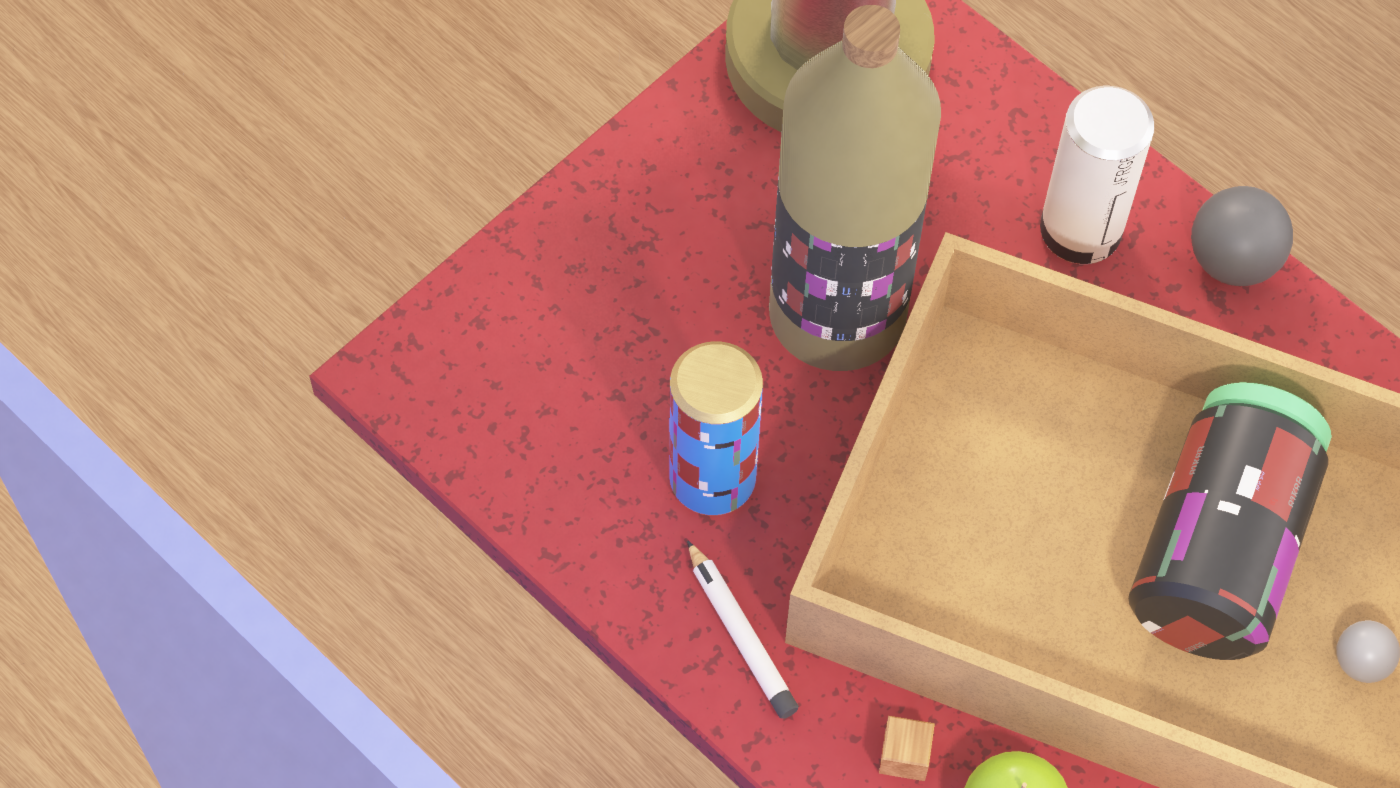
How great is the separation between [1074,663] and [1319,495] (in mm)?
193

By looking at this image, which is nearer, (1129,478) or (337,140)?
(1129,478)

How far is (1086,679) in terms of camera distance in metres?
1.585

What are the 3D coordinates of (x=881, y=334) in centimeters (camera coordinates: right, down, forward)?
(11.2, -3.7, 165.2)

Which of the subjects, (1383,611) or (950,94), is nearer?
(1383,611)

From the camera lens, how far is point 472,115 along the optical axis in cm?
282.4

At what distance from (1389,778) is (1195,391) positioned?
0.267 metres

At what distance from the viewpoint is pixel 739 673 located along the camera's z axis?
158.7cm

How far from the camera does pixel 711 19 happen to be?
288.4 centimetres

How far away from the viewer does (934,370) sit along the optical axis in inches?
66.05

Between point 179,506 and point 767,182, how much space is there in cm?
106.2

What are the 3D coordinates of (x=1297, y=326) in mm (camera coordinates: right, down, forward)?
(379, -43, 1699)

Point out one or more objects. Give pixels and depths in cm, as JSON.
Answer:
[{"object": "can", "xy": [714, 427], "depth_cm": 152.2}, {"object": "bottle", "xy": [851, 195], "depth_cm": 149.2}]

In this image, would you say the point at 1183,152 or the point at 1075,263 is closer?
the point at 1075,263

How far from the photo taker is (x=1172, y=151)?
2814mm

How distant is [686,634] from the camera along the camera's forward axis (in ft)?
5.244

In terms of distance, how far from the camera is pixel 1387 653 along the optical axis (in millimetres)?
1559

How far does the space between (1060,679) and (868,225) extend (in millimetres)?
297
